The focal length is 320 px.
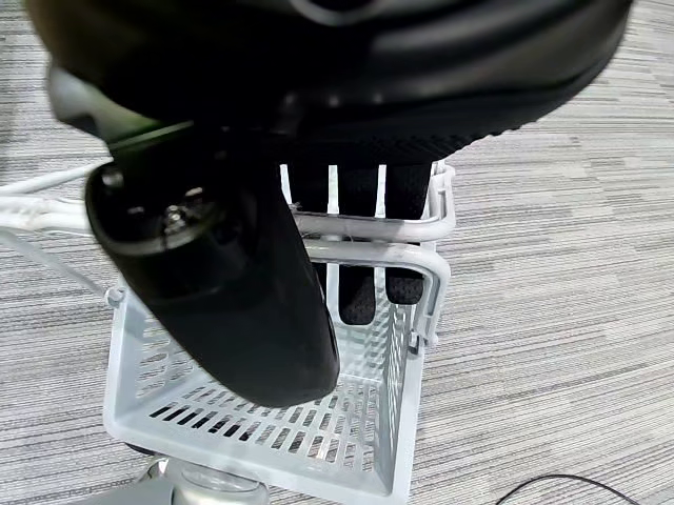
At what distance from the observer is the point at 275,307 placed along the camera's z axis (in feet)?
0.210

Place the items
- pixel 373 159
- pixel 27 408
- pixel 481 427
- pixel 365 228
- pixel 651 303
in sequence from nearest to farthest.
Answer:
pixel 373 159
pixel 365 228
pixel 27 408
pixel 481 427
pixel 651 303

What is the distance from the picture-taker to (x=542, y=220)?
829mm

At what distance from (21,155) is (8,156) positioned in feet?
0.079

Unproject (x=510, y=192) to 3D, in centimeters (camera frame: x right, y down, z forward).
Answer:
(46.3, -18.8, 84.3)

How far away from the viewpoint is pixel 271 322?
6.6cm

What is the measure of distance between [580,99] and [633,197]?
36.6 cm

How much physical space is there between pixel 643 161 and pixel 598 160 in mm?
180

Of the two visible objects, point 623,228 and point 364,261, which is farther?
point 623,228

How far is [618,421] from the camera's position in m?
0.675

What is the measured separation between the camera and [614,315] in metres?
0.765

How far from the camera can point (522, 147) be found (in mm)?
906

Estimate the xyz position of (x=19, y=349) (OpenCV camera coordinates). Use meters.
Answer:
(-0.546, 0.151, 0.540)

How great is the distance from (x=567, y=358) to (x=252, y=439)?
73.8 cm

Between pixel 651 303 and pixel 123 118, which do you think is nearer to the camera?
pixel 123 118

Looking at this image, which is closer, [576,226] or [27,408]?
[27,408]

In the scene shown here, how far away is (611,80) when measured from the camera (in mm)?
1093

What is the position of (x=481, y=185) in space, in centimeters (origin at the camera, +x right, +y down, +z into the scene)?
(38.3, -20.3, 83.4)

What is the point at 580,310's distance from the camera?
0.756m

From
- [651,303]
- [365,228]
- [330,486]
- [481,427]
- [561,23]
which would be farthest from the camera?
[651,303]

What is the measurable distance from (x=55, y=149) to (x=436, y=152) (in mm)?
909

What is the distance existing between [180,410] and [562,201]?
3.273ft

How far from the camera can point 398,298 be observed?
13.4 centimetres
